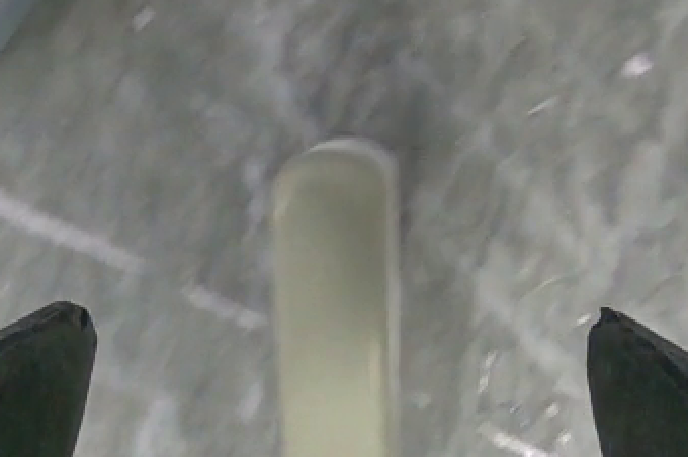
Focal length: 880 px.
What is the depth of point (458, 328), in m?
0.262
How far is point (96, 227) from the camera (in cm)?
26.6
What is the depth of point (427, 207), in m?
0.259
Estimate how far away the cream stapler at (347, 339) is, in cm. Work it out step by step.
Physical size ~ 3.0 cm
Edge pixels: (276, 339), (397, 339)
Apparent size = 397 - 276 = 121 px
Distance from the camera = focal length * physical size / apparent size = 880 * 3.0 / 121 = 21.8 cm
